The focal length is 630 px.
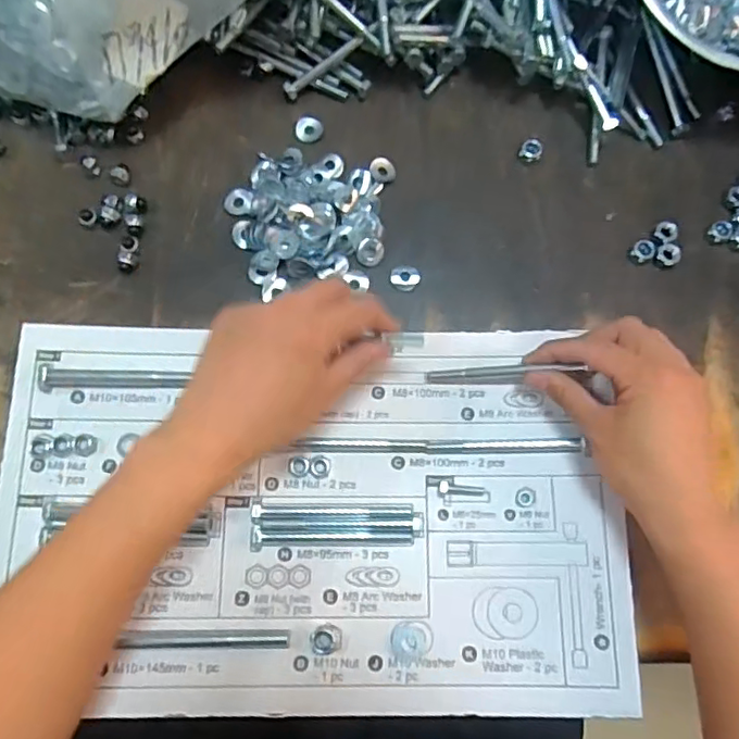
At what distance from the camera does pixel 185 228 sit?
453 mm

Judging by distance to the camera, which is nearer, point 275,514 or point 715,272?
point 275,514

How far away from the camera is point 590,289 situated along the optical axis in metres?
0.456

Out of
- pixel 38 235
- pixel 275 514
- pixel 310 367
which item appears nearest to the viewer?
pixel 310 367

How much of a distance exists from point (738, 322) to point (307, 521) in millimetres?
335

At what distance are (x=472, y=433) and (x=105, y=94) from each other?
1.090ft

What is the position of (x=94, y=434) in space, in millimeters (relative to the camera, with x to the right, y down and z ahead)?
(-180, 42, 411)

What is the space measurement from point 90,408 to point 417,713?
0.282 m

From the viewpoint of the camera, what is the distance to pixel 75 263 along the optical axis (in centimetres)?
44.8

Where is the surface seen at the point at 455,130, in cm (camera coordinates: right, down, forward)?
(6.6, -18.3, 48.3)

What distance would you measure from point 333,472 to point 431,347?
0.355 feet

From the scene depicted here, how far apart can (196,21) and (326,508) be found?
0.332 meters

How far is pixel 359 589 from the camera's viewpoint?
396 millimetres

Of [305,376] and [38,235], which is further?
[38,235]

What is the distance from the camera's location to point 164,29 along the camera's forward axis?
406 millimetres

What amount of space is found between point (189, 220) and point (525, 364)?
0.258 meters

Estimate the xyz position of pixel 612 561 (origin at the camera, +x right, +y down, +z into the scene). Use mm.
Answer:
(152, 120, 394)

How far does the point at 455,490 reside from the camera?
41.1 cm

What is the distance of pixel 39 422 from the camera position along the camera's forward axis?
1.340 feet

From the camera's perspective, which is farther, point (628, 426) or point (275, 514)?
point (275, 514)

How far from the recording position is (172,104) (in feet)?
1.561

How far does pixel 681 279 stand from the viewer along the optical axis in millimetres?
457

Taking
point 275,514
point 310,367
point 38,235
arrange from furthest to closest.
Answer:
1. point 38,235
2. point 275,514
3. point 310,367
